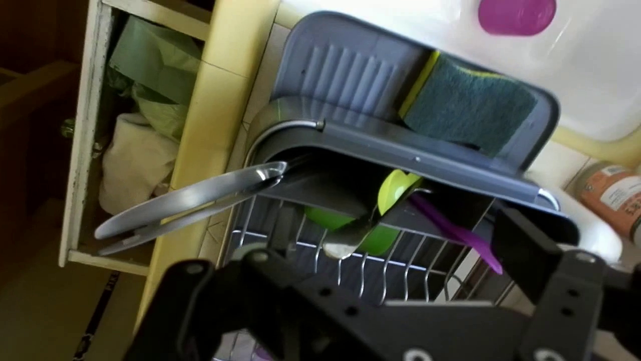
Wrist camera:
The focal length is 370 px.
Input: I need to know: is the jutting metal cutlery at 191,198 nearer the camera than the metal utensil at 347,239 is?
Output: Yes.
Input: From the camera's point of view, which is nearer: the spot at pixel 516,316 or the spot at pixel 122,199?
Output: spot at pixel 516,316
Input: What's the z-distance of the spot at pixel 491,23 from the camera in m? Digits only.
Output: 0.529
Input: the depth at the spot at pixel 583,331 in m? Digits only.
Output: 0.077
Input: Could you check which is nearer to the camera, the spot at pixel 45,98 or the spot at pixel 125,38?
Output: spot at pixel 125,38
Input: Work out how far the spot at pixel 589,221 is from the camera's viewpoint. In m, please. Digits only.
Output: 0.394
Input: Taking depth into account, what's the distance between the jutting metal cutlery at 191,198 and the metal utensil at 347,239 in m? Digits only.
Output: 0.112
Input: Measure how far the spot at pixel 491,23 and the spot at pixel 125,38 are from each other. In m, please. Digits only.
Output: 0.494
